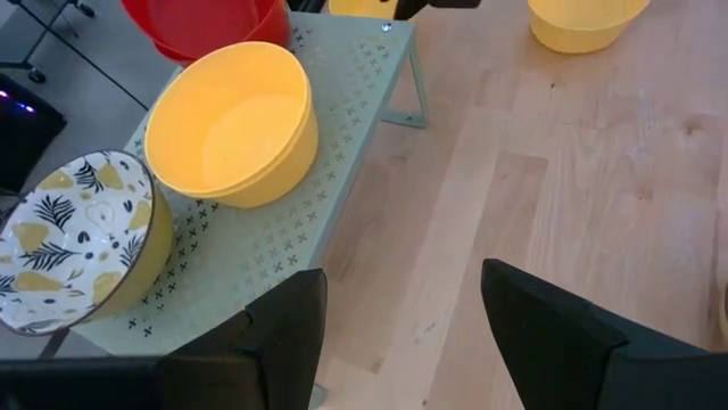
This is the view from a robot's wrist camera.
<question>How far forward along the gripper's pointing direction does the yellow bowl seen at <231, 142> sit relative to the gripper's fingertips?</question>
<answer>6.9 in</answer>
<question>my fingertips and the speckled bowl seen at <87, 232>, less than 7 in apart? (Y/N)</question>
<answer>N</answer>
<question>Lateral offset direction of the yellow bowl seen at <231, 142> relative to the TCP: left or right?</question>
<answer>left</answer>
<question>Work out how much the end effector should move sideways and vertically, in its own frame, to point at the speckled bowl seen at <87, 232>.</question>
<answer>left 8.6 in and down 2.1 in</answer>
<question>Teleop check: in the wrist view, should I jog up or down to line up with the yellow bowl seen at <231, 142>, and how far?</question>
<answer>up 0.3 in</answer>
